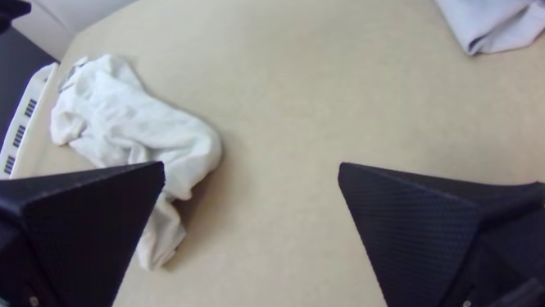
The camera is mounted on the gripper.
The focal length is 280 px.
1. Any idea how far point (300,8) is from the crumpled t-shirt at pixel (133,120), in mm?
232 millimetres
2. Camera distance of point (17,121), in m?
0.824 metres
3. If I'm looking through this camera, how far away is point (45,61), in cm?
128.6 centimetres
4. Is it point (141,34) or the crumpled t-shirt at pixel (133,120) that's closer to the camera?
the crumpled t-shirt at pixel (133,120)
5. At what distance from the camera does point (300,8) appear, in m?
0.284 metres
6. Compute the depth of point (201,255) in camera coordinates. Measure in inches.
9.2 inches
